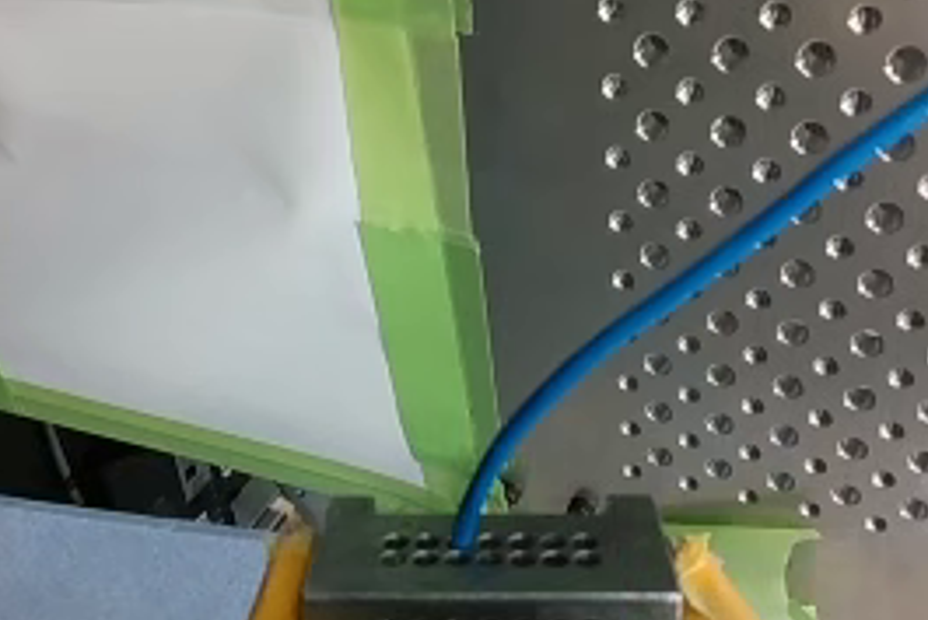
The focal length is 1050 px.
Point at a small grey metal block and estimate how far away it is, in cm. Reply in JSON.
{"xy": [541, 607], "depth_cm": 11.5}
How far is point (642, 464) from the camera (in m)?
0.36
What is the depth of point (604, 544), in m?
0.12
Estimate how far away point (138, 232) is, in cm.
40.8
